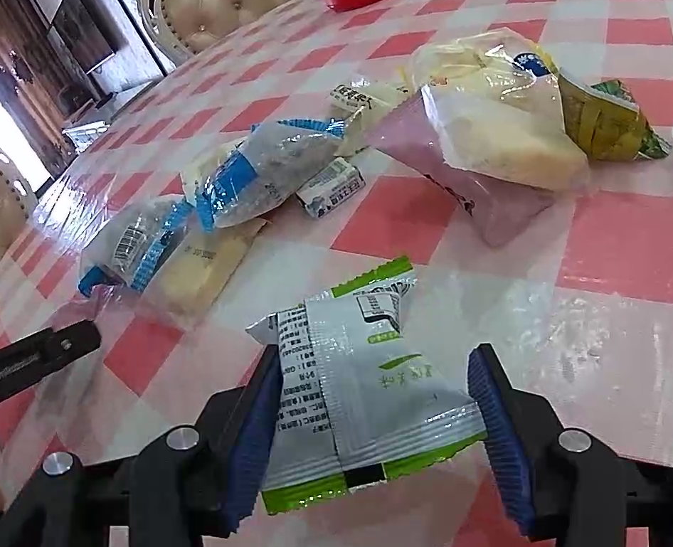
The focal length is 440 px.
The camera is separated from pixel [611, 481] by 59 mm.
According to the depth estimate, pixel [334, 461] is 98 mm from the camera.
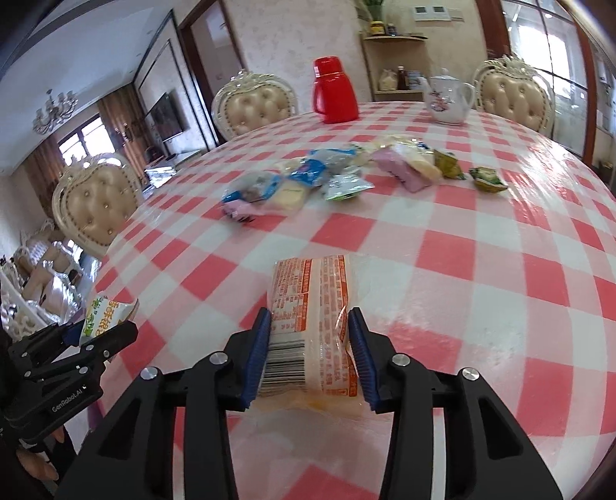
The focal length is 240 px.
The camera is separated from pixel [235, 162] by 583 mm.
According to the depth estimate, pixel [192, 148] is 2974 mm from the camera.
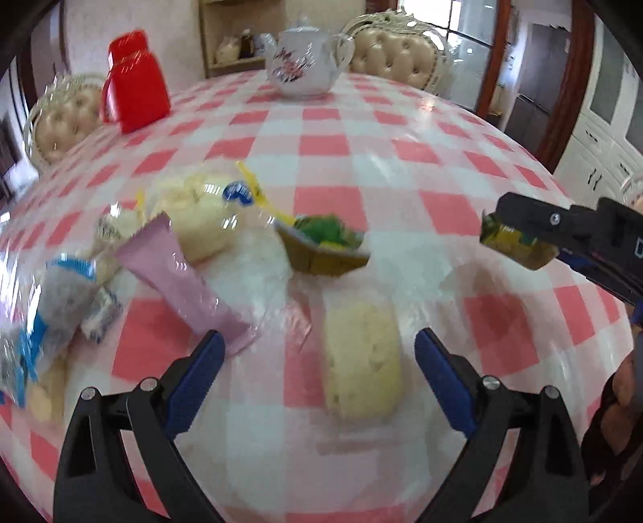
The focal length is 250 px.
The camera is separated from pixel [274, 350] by 122 mm.
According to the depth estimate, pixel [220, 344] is 103 mm from the camera.
